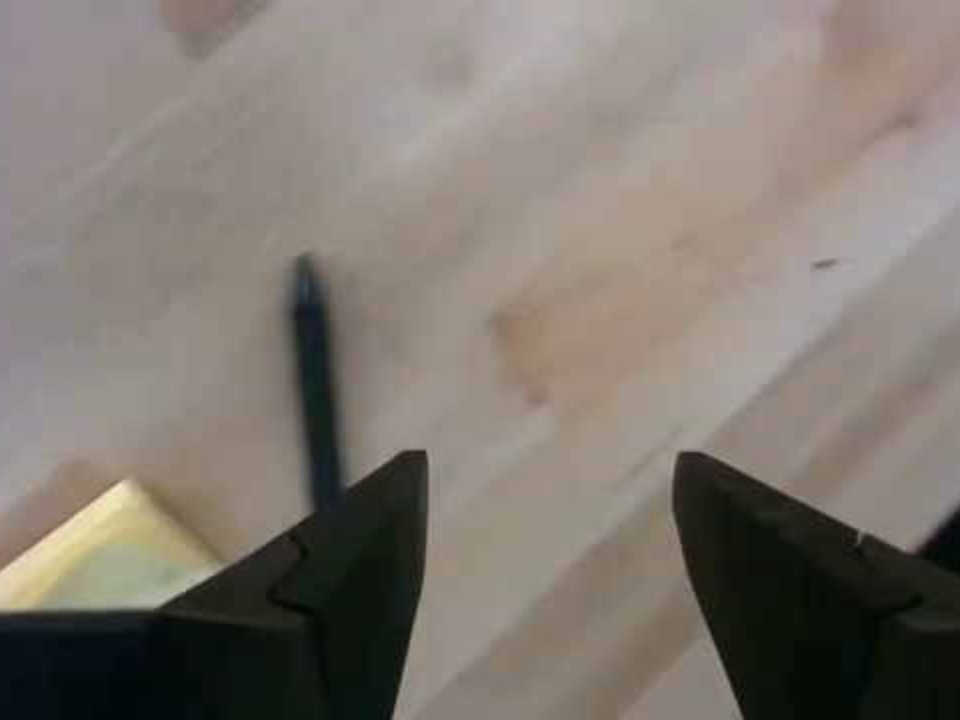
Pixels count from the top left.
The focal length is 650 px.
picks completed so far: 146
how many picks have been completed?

146 picks have been completed so far.

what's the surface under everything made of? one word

wood

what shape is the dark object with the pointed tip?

long and thin

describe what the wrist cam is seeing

A blurry view of a wooden surface with a dark pen and the corner of something yellow on it, and two black gripper fingers at the bottom.

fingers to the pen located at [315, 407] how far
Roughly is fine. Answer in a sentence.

From the end effector fingertips to the pen located at [315, 407] it is 0.08 m.

